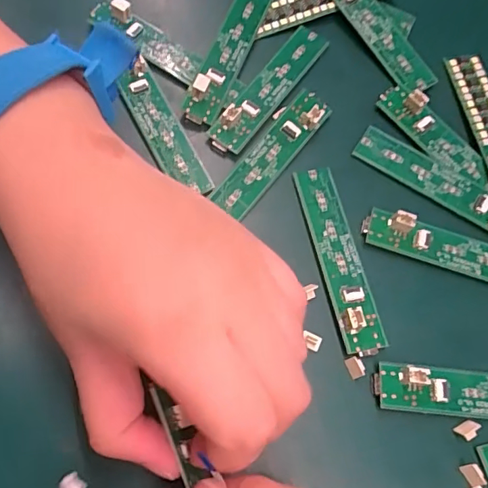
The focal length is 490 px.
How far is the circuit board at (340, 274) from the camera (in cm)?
20.3
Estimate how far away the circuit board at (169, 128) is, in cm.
21.8
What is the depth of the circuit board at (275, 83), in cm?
22.7
